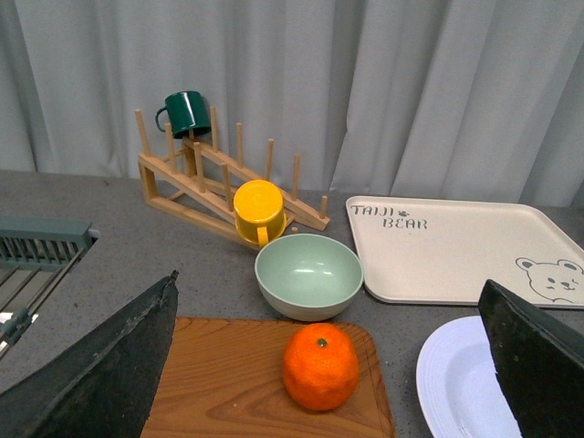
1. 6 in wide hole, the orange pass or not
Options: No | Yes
Yes
